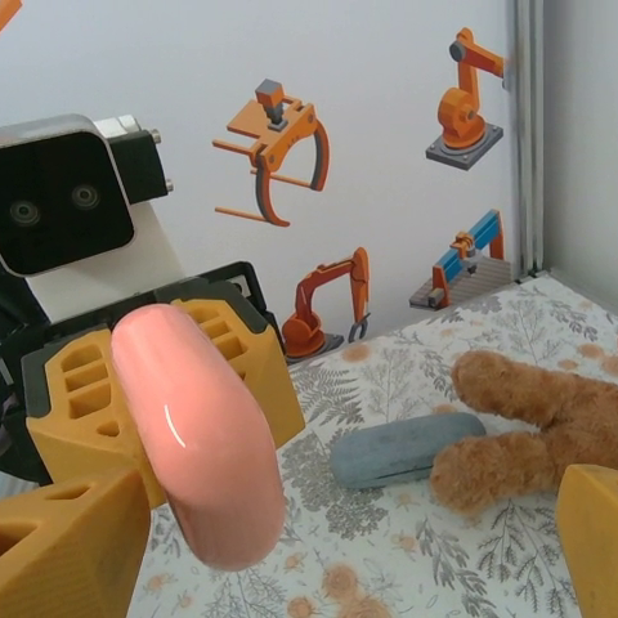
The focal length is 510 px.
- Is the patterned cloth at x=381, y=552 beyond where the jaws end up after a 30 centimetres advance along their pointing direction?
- No.
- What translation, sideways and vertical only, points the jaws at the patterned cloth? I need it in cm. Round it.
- Roughly 3 centimetres right and 33 centimetres down.
